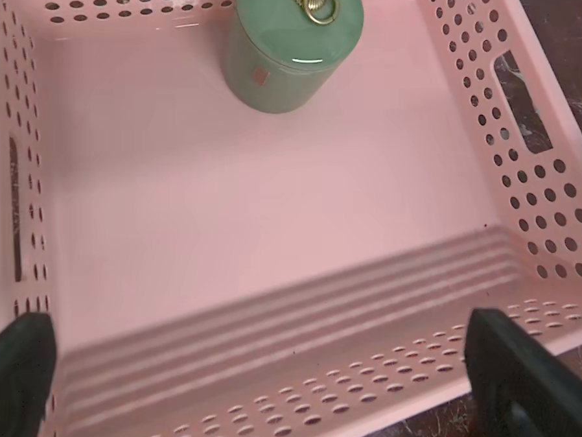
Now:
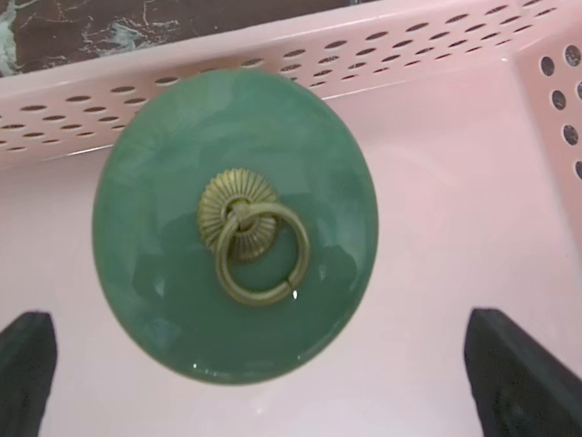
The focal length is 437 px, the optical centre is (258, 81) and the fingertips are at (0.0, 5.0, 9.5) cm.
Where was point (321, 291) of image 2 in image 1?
[343, 26]
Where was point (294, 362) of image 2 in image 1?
[333, 56]
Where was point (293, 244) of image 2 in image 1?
[332, 3]
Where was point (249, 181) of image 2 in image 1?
out of view
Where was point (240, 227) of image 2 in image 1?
out of view
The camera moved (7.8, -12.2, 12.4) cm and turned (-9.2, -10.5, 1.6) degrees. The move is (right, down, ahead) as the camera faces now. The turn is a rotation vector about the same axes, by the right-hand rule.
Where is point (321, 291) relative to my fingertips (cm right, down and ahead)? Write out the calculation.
Match in image 1: (343, 26)
Lens distortion: small
Without the rotation = (343, 26) rotated by (9.2, 10.5, -1.6) degrees = (432, -57)
Disparity in y = -57 - 291 = -348 px
Pixels from centre = -57 - 81 = -138 px
Depth = (focal length * move down - pixels from centre * move ahead) / disparity = (437 * (-12.2) - (-138) * 12.4) / (-348) = (-5331.4 - (-1711.2)) / (-348) = -3620.2 / (-348) = 10.4 cm
Right of the camera: about 1.5 cm
Down from the camera: about 4.7 cm
From the fingertips = (right, down, depth) - fingertips = (1.5, 4.7, 10.4) - (0.0, 5.0, 9.5) = (1.5, -0.3, 0.9) cm
Between the fingers? maybe
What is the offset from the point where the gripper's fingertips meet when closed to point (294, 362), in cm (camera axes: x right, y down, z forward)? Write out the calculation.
Match in image 1: (333, 56)
Lens distortion: small
Without the rotation = (333, 56) rotated by (9.2, 10.5, -1.6) degrees = (420, -22)
Disparity in y = -22 - 362 = -384 px
Pixels from centre = -22 - 81 = -103 px
Depth = (focal length * move down - pixels from centre * move ahead) / disparity = (437 * (-12.2) - (-103) * 12.4) / (-384) = (-5331.4 - (-1277.2)) / (-384) = -4054.2 / (-384) = 10.6 cm
Right of the camera: about 0.9 cm
Down from the camera: about 6.4 cm
From the fingertips = (right, down, depth) - fingertips = (0.9, 6.4, 10.6) - (0.0, 5.0, 9.5) = (0.9, 1.4, 1.1) cm
Between the fingers? maybe
